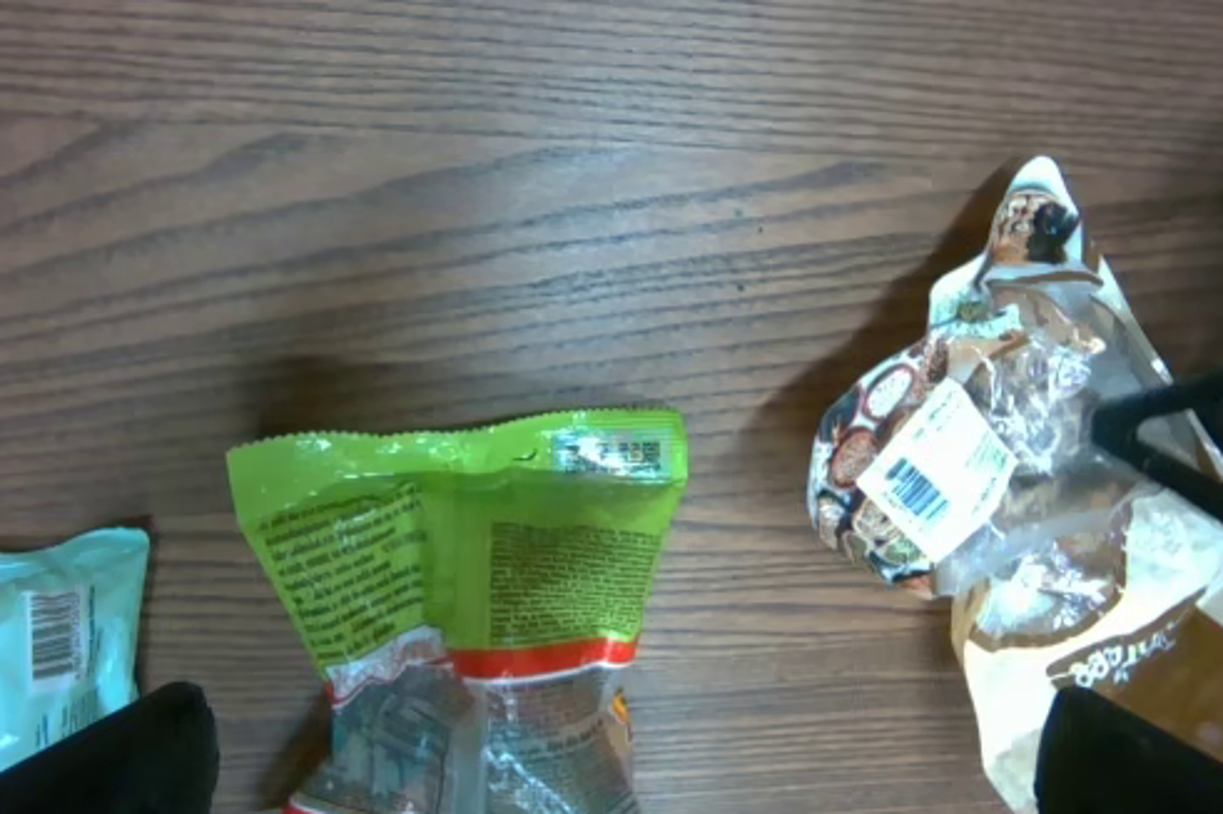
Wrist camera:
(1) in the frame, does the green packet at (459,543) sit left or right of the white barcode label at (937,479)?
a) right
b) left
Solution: b
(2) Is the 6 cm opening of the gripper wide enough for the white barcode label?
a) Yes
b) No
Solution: a
